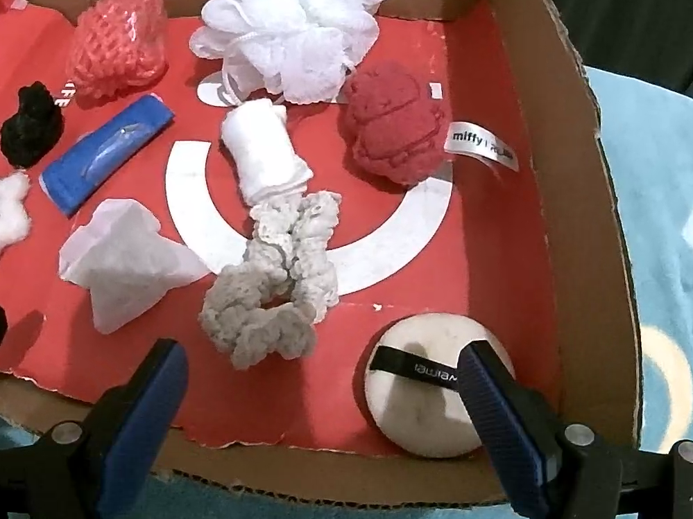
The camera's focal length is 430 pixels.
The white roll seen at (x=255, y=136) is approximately 2.6 centimeters in width.
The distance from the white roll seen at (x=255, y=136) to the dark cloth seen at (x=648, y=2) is 73.2 centimeters.
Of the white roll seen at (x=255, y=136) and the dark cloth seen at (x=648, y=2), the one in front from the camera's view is the white roll.
